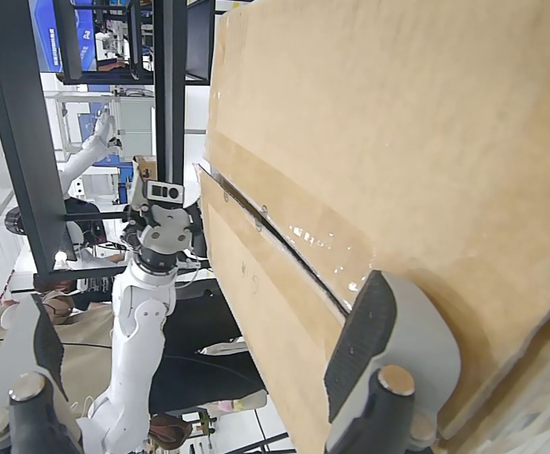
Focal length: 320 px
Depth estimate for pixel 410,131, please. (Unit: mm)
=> Close to 102 mm.
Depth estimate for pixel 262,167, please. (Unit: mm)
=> Close to 196 mm.
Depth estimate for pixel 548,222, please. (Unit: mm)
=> Close to 70 mm.
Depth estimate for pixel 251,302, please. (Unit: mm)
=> Close to 221 mm.
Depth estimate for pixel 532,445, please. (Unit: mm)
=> Close to 113 mm.
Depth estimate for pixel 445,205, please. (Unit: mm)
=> Close to 93 mm.
